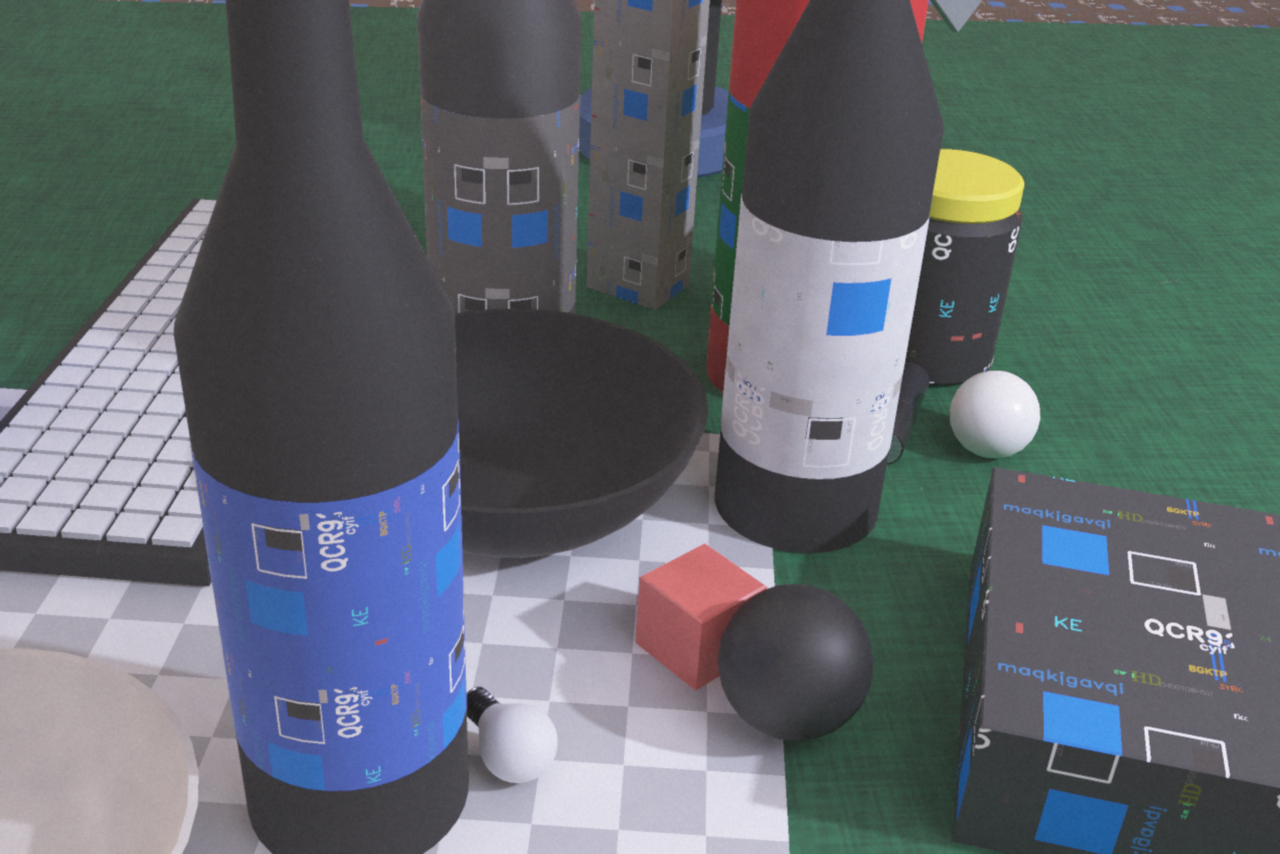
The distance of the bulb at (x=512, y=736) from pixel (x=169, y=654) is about 6.0 inches.
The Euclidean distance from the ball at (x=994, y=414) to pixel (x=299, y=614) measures 14.9 inches.
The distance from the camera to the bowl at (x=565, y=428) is 26.1 inches.
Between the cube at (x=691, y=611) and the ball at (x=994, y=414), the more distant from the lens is the ball.
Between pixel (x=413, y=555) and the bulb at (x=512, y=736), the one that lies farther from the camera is the bulb at (x=512, y=736).
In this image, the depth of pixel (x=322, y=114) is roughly 13.2 inches.
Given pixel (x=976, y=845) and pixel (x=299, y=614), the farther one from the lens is pixel (x=976, y=845).
